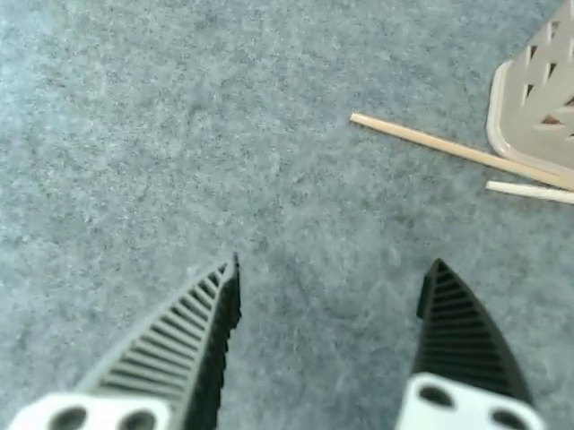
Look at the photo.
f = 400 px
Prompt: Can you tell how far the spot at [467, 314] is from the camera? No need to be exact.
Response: 0.10 metres

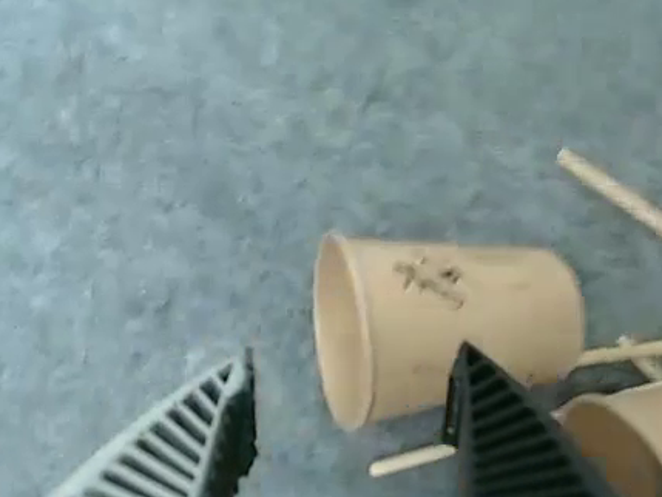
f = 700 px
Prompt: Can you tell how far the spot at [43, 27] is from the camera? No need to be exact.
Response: 0.31 metres

